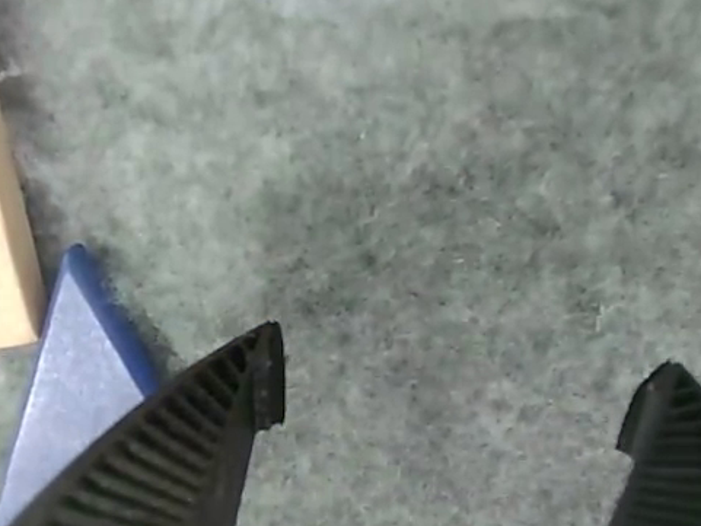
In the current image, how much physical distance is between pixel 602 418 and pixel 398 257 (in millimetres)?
54

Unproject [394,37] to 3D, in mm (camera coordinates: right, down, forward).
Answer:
(8, -40, 117)

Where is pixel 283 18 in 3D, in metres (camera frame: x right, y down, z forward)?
(-0.012, -0.043, 0.115)

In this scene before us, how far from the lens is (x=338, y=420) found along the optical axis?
5.45 inches

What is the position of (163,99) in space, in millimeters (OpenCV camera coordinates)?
(-34, -30, 118)

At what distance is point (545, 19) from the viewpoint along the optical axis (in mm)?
117

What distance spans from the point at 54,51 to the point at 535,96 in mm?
87

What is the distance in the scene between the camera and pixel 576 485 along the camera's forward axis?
0.144 m

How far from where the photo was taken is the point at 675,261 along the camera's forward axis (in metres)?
0.131

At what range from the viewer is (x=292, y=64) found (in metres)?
0.117

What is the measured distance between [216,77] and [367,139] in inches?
1.17

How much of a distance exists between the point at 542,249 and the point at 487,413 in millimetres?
36

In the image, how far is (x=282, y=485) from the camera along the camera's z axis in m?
0.142

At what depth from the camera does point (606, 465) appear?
0.143 m

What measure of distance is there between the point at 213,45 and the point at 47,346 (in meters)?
0.064

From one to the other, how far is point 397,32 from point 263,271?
0.051 metres

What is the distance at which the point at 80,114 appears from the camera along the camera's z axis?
0.388 ft

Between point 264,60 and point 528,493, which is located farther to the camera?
point 528,493

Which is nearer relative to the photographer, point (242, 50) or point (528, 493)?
point (242, 50)

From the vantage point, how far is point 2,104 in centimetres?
11.7

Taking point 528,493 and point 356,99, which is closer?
point 356,99
